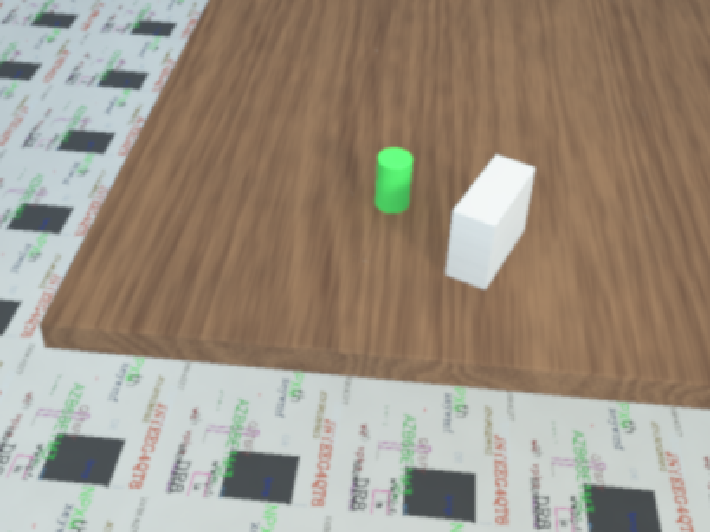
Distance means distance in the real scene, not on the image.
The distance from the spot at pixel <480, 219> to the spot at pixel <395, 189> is 115 millimetres.
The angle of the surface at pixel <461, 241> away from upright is 0 degrees.
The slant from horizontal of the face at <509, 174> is 0 degrees.
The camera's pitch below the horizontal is 42 degrees.
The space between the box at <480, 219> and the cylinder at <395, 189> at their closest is 66 millimetres.
